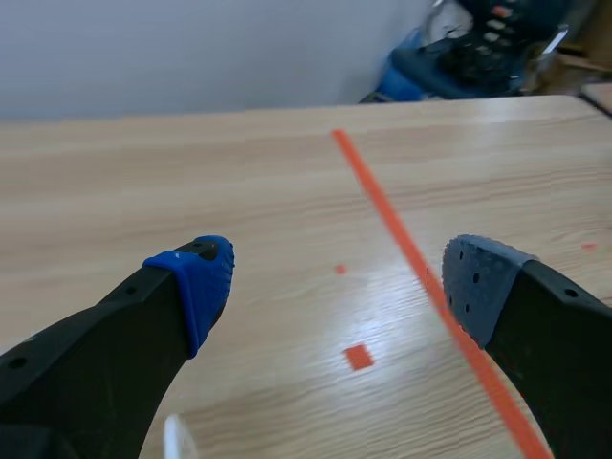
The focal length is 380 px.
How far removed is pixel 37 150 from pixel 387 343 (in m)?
0.44

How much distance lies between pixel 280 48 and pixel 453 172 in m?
1.01

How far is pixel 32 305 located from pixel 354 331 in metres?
0.27

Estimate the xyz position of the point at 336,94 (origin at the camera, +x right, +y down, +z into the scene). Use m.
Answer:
(0.115, -0.611, 1.608)

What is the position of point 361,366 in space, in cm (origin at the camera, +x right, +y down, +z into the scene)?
(4.3, 10.7, 30.7)

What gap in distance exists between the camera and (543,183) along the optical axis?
514 millimetres

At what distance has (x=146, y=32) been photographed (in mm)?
1010

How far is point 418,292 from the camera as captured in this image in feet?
1.20

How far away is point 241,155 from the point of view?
469 millimetres

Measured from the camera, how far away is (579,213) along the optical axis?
479mm

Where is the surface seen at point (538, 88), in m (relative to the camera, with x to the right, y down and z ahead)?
(1.117, -0.722, 1.810)

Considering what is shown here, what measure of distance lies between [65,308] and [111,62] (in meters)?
0.93

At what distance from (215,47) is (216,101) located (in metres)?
0.17

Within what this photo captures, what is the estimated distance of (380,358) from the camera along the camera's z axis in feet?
1.03

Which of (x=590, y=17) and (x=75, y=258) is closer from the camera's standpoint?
(x=75, y=258)

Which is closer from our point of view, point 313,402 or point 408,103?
point 313,402

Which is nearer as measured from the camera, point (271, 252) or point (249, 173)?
point (271, 252)

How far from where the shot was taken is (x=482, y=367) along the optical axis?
0.32 metres

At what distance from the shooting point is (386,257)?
38.9cm

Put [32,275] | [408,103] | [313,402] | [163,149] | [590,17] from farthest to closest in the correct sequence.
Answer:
[590,17] > [408,103] > [163,149] > [32,275] > [313,402]

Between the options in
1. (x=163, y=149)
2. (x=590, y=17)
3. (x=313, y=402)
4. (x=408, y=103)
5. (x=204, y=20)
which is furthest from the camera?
(x=590, y=17)

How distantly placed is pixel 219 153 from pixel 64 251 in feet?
0.67

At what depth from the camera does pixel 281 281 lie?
0.35 metres
